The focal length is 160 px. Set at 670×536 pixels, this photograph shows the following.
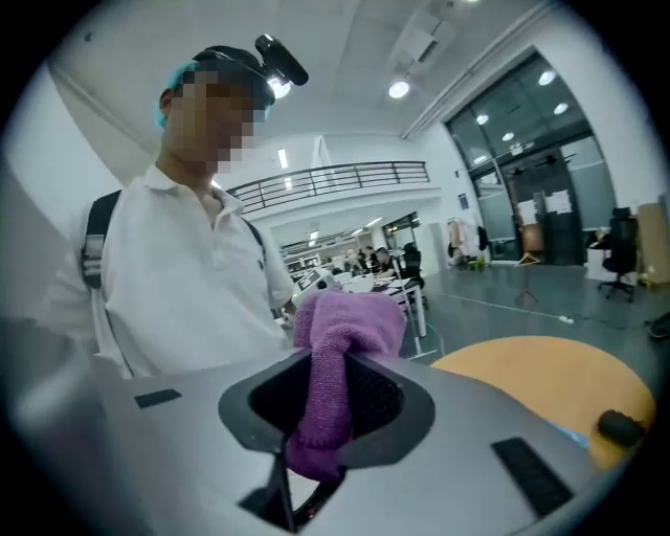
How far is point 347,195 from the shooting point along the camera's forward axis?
11.836 feet

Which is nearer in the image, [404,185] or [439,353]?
[439,353]

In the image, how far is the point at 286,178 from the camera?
3.742 metres

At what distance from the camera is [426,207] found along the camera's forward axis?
481.8cm

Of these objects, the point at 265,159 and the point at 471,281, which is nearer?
the point at 471,281

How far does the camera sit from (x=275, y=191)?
3.659 metres

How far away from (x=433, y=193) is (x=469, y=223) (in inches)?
58.91

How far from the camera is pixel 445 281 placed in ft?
11.335

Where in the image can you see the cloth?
[335, 347]

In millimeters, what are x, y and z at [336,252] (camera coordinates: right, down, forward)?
(152, -491, 4226)

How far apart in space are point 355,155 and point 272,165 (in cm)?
240.0

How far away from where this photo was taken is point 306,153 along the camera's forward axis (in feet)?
12.980

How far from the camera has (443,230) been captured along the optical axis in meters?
4.446

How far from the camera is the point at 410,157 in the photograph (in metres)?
4.148

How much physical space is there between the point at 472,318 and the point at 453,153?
436.7 cm

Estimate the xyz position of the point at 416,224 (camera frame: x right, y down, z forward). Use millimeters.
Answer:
(3341, -1825, 5616)

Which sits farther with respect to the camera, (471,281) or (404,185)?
(404,185)

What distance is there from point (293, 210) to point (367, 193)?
6.186 feet
